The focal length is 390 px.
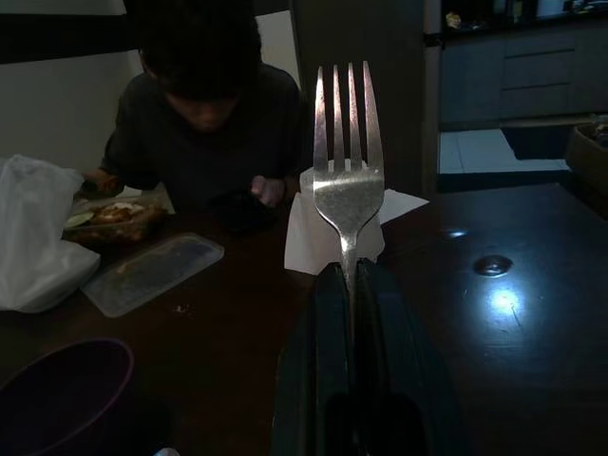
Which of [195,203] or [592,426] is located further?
[195,203]

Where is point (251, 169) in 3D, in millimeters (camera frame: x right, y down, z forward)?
(-111, -120, 836)

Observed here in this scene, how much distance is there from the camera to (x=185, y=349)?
0.367m

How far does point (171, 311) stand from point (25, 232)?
8.03 inches

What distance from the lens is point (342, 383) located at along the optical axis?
6.6 centimetres

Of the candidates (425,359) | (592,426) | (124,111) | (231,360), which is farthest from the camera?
(124,111)

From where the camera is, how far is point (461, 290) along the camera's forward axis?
0.385 metres

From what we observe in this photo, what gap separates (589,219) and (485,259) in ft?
0.510

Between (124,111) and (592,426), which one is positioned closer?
(592,426)

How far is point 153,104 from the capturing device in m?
0.779

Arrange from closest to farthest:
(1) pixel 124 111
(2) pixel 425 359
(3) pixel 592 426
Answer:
(2) pixel 425 359 < (3) pixel 592 426 < (1) pixel 124 111

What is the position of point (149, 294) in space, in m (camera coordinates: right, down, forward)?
(-0.183, 0.082, 0.463)

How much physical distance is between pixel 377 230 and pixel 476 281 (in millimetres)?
113

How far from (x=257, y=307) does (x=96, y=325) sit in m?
0.182

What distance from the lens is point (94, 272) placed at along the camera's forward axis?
518 mm

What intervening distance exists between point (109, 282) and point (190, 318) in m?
0.161

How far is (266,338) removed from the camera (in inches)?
14.34

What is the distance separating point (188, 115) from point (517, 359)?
58.7 centimetres

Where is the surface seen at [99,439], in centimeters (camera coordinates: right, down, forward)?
(-12.3, 12.9, 23.4)

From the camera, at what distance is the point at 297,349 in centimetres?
7.6

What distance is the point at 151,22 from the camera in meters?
0.521

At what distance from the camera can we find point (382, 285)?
0.291 ft

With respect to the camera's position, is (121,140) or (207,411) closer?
(207,411)
